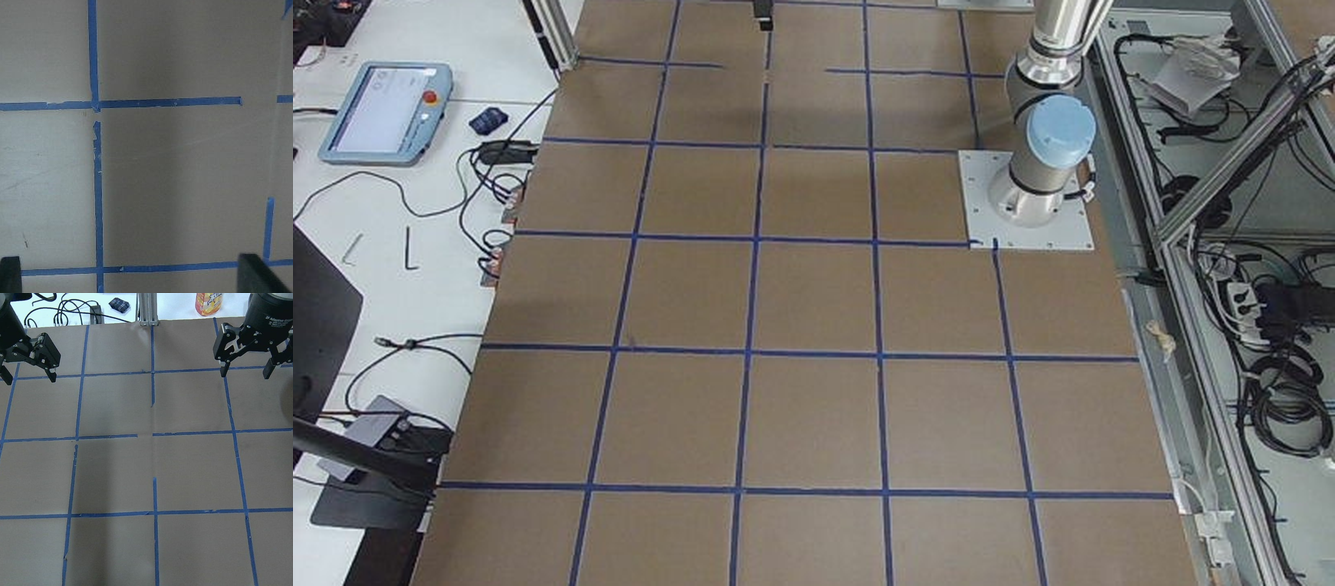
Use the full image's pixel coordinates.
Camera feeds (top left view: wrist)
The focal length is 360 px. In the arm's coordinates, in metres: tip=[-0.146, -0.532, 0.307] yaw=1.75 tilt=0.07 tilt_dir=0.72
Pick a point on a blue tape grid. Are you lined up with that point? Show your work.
Blue tape grid: at (97, 179)
Going straight down, the gripper lands at: (102, 138)
Error right in the image: about -0.008 m
Error up in the image: about -0.056 m
Image right, in the arm's axes = (cos(yaw), sin(yaw)) = (cos(1.75), sin(1.75)) = (-0.178, 0.984)
Image up, in the arm's axes = (-sin(yaw), cos(yaw)) = (-0.984, -0.178)
Move = error right * image right + error up * image up = -0.008 * (-0.178, 0.984) + (-0.056) * (-0.984, -0.178) = (0.057, 0.002) m
Goal = tip + move = (-0.146, -0.532) + (0.057, 0.002) = (-0.089, -0.530) m
Distance to move = sqrt(0.057^2 + 0.002^2) = 0.057 m
Lined up (within 0.02 m)? 0.057 >= 0.02, so no
